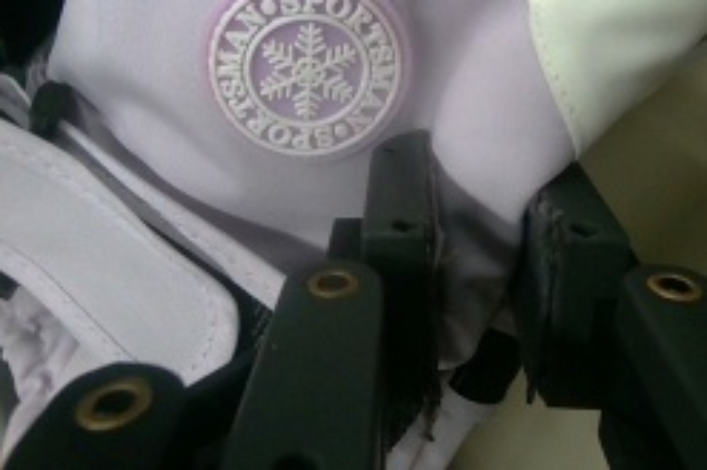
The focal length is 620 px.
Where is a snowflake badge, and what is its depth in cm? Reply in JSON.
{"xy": [307, 67], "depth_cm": 9.2}
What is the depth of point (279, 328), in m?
0.063
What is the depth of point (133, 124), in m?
0.103
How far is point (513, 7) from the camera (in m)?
0.088
